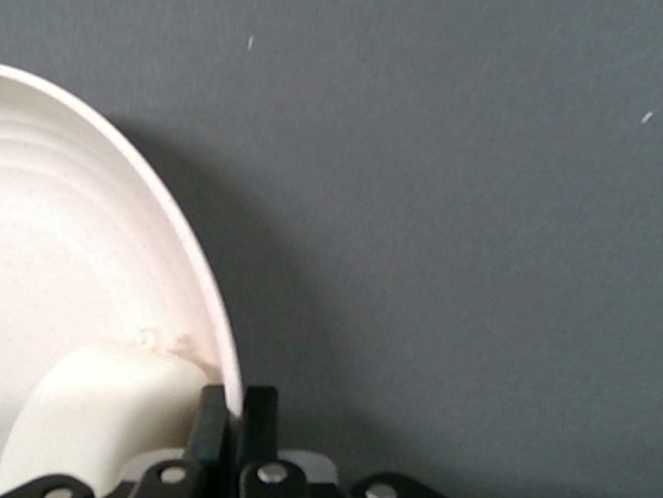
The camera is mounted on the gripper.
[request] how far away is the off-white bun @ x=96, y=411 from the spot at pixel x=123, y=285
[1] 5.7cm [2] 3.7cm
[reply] [2]
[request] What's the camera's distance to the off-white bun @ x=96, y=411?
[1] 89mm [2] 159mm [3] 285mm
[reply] [2]
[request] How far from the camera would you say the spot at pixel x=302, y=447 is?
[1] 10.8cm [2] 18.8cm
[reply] [2]
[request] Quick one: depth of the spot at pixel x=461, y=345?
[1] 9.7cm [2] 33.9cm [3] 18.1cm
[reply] [3]
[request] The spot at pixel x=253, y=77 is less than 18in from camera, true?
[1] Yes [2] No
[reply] [1]
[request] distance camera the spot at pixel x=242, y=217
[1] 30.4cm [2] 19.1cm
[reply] [2]
